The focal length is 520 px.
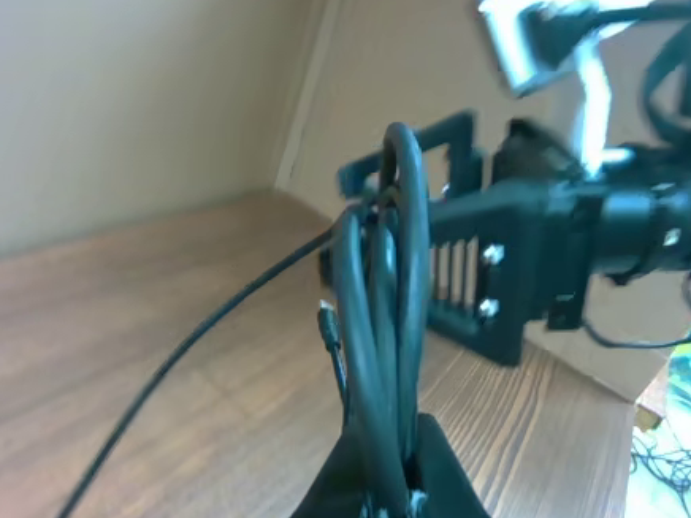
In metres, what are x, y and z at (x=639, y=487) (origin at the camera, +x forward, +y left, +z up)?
(1.911, -1.160, -0.903)

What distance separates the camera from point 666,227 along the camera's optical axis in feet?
0.636

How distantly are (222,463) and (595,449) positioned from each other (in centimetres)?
50.9

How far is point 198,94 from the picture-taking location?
0.807m

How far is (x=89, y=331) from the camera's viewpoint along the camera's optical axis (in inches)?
24.27

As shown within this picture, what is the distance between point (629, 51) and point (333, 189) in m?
0.568

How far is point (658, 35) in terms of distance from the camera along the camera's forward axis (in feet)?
2.154

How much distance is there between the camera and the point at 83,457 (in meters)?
0.488

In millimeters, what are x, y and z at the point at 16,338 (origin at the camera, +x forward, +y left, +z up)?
(580, 348, -84)

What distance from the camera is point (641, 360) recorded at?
799 millimetres

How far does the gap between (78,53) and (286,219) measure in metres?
0.444

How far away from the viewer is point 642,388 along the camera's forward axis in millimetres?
809

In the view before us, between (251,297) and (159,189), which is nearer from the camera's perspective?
(251,297)

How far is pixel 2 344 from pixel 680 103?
637 millimetres

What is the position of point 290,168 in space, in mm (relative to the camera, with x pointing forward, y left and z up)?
(1069, 109, 185)

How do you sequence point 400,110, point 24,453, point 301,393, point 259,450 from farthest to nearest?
point 400,110, point 301,393, point 259,450, point 24,453

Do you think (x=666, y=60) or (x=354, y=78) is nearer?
(x=666, y=60)

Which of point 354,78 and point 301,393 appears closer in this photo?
point 301,393

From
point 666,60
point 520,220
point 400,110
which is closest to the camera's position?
point 520,220

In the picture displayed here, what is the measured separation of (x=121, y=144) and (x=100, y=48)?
136mm

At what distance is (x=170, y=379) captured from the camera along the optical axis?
1.939 feet

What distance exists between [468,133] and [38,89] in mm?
564

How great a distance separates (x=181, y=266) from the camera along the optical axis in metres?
0.771
